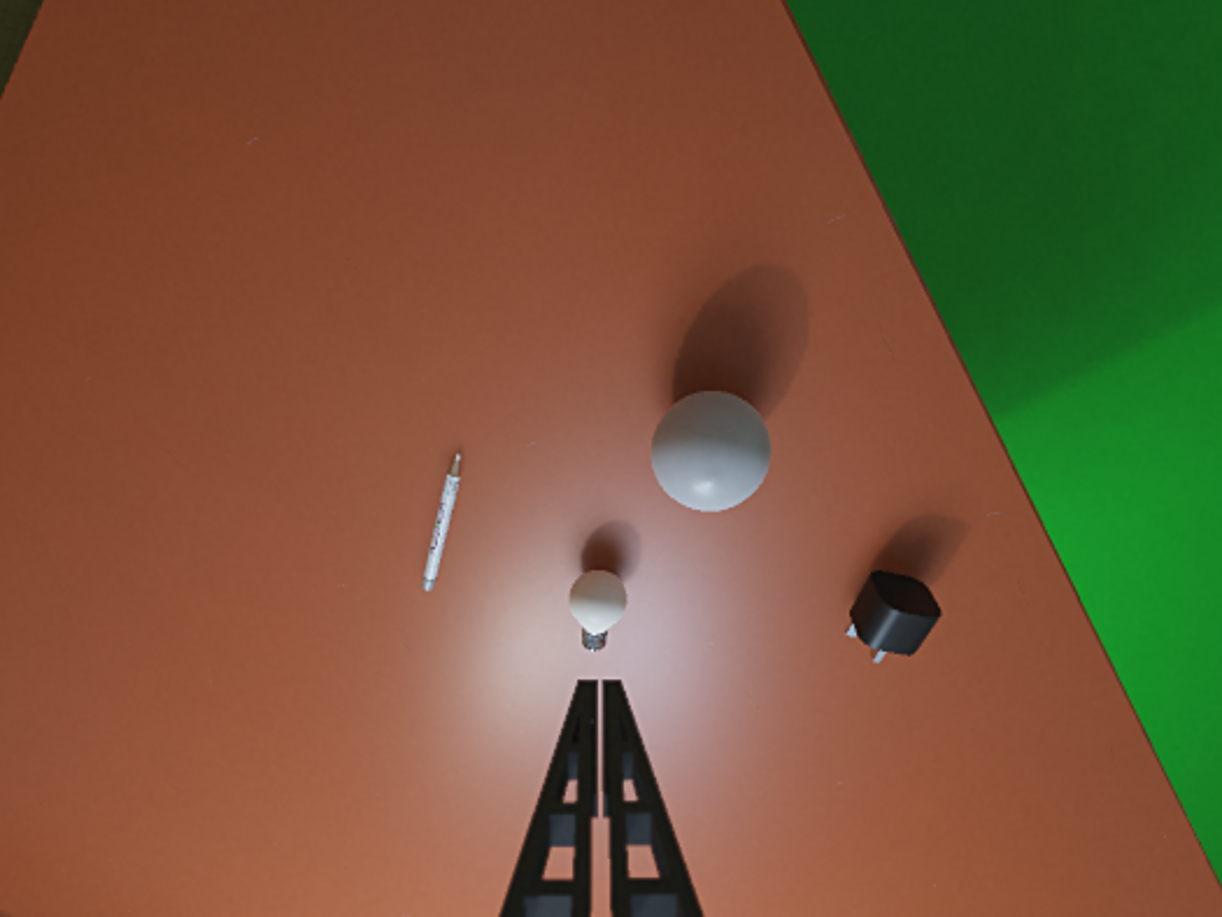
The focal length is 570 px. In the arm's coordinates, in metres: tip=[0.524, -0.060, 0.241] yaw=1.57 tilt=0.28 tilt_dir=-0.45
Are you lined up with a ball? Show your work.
Ball: pixel (711, 450)
Going straight down, the gripper lands at: (639, 424)
Gap right in the image ~ 0.036 m
Gap up in the image ~ 0.014 m (measured in the arm's xy plane; from this camera angle, the point appears below the landing spot)
Image right, in the arm's axes = (cos(yaw), sin(yaw)) = (cos(1.57), sin(1.57)) = (0.001, 1.000)
Image up, in the arm's axes = (-sin(yaw), cos(yaw)) = (-1.000, 0.001)
Move = gap right * image right + gap up * image up = 0.036 * (0.001, 1.000) + 0.014 * (-1.000, 0.001) = (-0.014, 0.036) m
Target = tip + move = (0.524, -0.060) + (-0.014, 0.036) = (0.510, -0.024) m
Length of the move = sqrt((-0.014)**2 + 0.036**2) = 0.039 m
Lined up (within 0.02 m)? 0.039 >= 0.02, so no
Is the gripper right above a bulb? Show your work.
Bulb: pixel (597, 606)
Going straight down, the gripper lands at: (639, 424)
Gap right in the image ~ -0.020 m
Gap up in the image ~ -0.103 m
Image right, in the arm's axes = (cos(yaw), sin(yaw)) = (cos(1.57), sin(1.57)) = (0.001, 1.000)
Image up, in the arm's axes = (-sin(yaw), cos(yaw)) = (-1.000, 0.001)
Move = gap right * image right + gap up * image up = -0.020 * (0.001, 1.000) + (-0.103) * (-1.000, 0.001) = (0.103, -0.020) m
Target = tip + move = (0.524, -0.060) + (0.103, -0.020) = (0.627, -0.080) m
Length of the move = sqrt(0.103**2 + (-0.020)**2) = 0.105 m
Lined up (within 0.02 m)? 0.105 >= 0.02, so no
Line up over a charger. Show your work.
Charger: pixel (892, 615)
Going straight down, the gripper lands at: (639, 424)
Gap right in the image ~ 0.147 m
Gap up in the image ~ -0.092 m
Image right, in the arm's axes = (cos(yaw), sin(yaw)) = (cos(1.57), sin(1.57)) = (0.001, 1.000)
Image up, in the arm's axes = (-sin(yaw), cos(yaw)) = (-1.000, 0.001)
Move = gap right * image right + gap up * image up = 0.147 * (0.001, 1.000) + (-0.092) * (-1.000, 0.001) = (0.092, 0.147) m
Target = tip + move = (0.524, -0.060) + (0.092, 0.147) = (0.616, 0.087) m
Length of the move = sqrt(0.092**2 + 0.147**2) = 0.173 m
Lined up before moving (within 0.02 m)? 0.173 >= 0.02, so no
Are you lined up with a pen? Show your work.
Pen: pixel (441, 524)
Going straight down, the gripper lands at: (639, 424)
Gap right in the image ~ -0.120 m
Gap up in the image ~ -0.069 m
Image right, in the arm's axes = (cos(yaw), sin(yaw)) = (cos(1.57), sin(1.57)) = (0.001, 1.000)
Image up, in the arm's axes = (-sin(yaw), cos(yaw)) = (-1.000, 0.001)
Move = gap right * image right + gap up * image up = -0.120 * (0.001, 1.000) + (-0.069) * (-1.000, 0.001) = (0.069, -0.120) m
Target = tip + move = (0.524, -0.060) + (0.069, -0.120) = (0.593, -0.180) m
Length of the move = sqrt(0.069**2 + (-0.120)**2) = 0.138 m
Lined up (within 0.02 m)? 0.138 >= 0.02, so no
